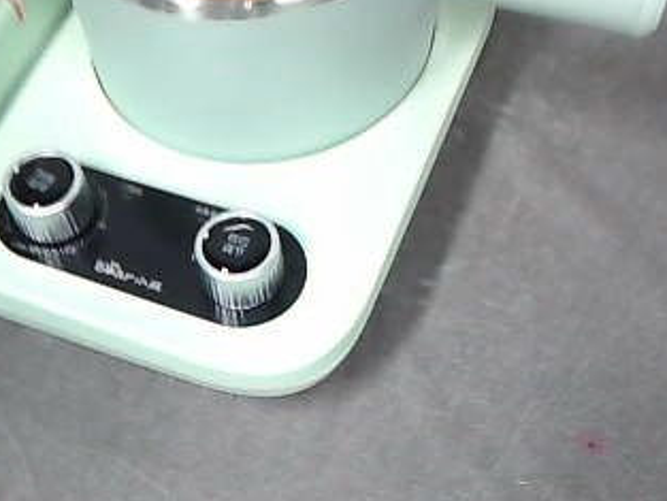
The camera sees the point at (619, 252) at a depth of 447mm.
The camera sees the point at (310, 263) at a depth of 380mm.
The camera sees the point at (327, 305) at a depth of 370mm.
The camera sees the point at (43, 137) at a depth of 417mm.
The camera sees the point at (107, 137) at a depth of 417mm.
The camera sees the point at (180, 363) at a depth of 366mm.
